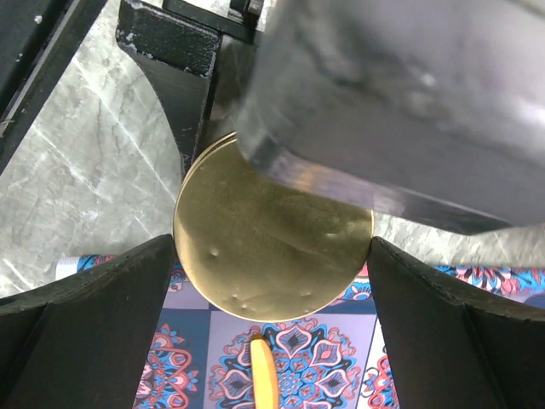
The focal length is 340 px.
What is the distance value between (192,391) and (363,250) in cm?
16.9

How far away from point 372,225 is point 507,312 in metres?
0.073

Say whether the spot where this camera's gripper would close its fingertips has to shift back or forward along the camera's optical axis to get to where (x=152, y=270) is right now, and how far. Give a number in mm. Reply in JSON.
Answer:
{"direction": "back", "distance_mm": 23}

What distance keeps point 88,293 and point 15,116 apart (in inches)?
5.42

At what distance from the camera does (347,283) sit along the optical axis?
0.143m

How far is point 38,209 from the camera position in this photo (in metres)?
0.183

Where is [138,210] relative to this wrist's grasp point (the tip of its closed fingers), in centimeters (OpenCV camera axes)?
(-7.5, -1.4, 4.2)

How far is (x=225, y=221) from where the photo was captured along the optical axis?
0.131m

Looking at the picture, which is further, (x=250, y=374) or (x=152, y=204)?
(x=250, y=374)

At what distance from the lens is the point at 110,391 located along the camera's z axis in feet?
0.319

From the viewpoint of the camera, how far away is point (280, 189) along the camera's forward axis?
131mm

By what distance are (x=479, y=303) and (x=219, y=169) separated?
0.302ft

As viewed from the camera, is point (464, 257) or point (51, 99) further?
point (464, 257)

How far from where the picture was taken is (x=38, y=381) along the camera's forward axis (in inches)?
2.79

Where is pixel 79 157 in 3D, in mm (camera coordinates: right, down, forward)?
(-108, -24, 179)

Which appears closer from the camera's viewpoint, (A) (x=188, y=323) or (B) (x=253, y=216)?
(B) (x=253, y=216)

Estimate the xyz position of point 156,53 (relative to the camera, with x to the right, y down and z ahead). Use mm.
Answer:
(-27, -33, 73)

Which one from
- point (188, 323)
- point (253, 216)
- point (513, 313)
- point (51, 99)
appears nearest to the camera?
point (513, 313)

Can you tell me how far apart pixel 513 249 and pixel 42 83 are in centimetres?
31.2

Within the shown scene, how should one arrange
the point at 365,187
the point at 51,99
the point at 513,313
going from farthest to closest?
the point at 51,99 → the point at 513,313 → the point at 365,187

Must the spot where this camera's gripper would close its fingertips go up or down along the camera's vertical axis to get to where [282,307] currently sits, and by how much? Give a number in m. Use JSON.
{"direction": "down", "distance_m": 0.026}

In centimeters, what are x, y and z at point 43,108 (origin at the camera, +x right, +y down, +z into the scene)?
(-12.1, -4.8, 17.0)

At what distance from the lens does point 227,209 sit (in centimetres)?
13.0

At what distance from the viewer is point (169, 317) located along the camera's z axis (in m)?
0.209

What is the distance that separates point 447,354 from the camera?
0.245ft

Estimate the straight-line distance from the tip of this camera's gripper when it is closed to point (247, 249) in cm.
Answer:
1.7

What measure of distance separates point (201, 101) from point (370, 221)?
0.081m
